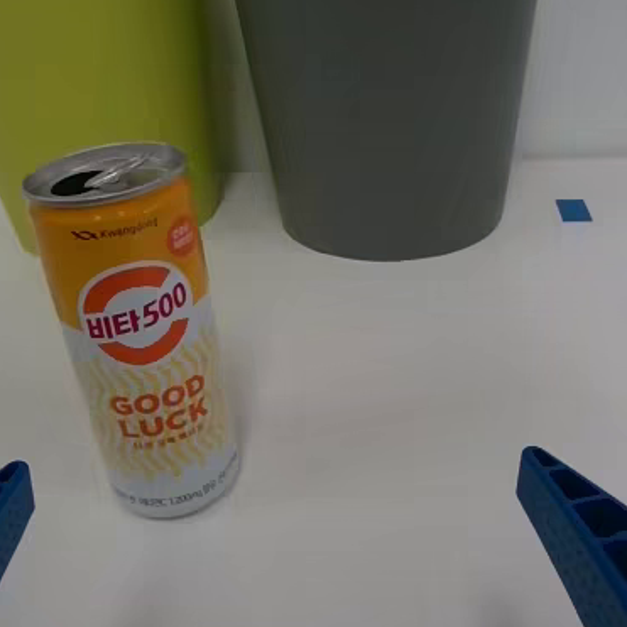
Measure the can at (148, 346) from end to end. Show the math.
Physical span ≈ 13.8 cm
Opposite edges: (97, 148), (192, 511)
Span in the image = √((192 - 97)² + (511 - 148)²) = 375 px
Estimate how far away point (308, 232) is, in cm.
44.3
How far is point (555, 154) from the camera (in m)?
0.544
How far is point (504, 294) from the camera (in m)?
0.375
